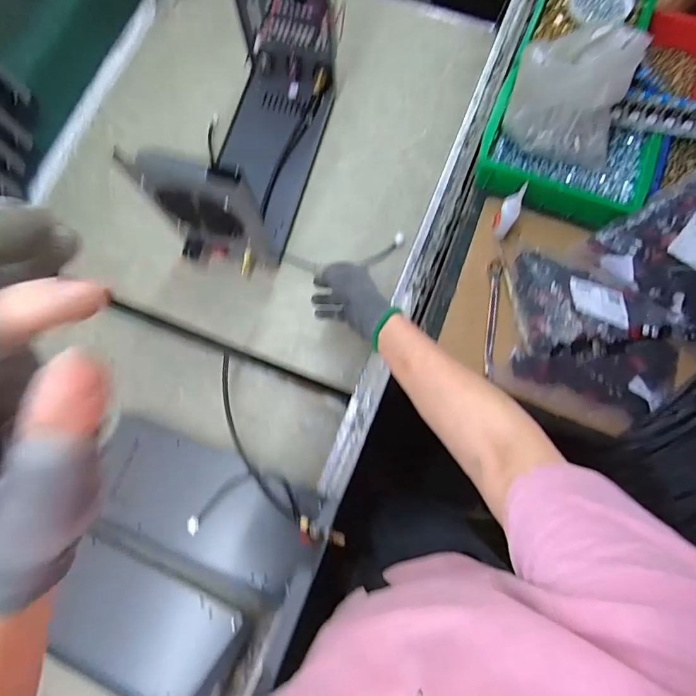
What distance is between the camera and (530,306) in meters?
0.643

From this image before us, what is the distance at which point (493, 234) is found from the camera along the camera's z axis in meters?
0.702

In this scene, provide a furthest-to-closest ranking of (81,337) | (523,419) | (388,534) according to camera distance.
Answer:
(81,337), (388,534), (523,419)

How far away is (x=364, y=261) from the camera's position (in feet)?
2.334

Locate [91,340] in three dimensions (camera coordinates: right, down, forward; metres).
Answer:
(-0.397, -0.012, 0.665)

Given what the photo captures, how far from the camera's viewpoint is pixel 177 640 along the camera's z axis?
579 mm

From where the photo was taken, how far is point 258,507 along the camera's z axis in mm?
609

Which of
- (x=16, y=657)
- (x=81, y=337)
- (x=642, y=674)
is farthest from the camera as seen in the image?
(x=81, y=337)

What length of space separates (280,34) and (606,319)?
68.4cm

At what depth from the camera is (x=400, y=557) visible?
0.565m

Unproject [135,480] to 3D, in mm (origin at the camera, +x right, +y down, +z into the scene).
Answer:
(-304, 189, 614)

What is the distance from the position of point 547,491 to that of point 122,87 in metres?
0.948

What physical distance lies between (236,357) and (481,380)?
40.6cm

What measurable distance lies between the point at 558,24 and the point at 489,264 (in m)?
0.464

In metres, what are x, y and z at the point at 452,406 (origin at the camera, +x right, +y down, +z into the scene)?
(0.100, 0.056, 0.410)

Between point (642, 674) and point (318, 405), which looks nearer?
point (642, 674)

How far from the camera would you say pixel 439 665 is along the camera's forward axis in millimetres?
242

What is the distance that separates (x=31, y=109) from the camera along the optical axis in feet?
2.414

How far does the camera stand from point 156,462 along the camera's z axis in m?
0.621

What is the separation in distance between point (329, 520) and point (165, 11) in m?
0.996

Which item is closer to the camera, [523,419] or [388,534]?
[523,419]

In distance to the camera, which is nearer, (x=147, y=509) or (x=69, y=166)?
(x=147, y=509)

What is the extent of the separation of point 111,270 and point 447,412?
1.978 ft
